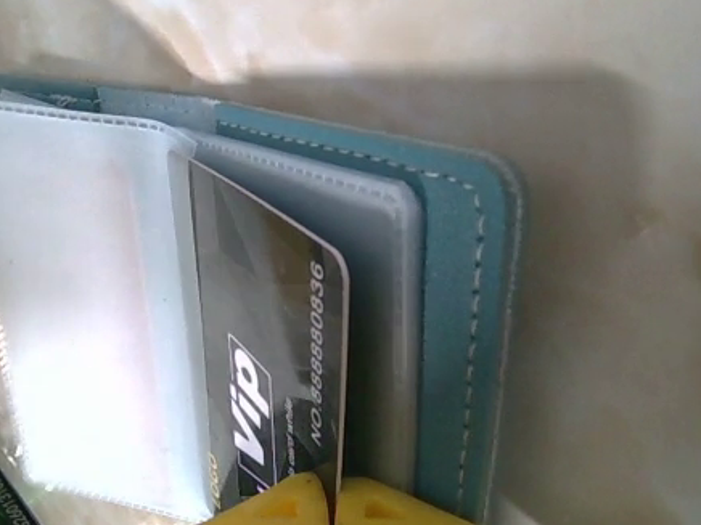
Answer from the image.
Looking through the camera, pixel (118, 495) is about 0.147 m away.
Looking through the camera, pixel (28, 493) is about 0.298 m away.
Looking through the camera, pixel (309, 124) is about 0.091 m away.
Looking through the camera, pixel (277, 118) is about 0.095 m away.
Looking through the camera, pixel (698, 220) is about 0.065 m away.
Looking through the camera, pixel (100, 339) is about 0.132 m away.
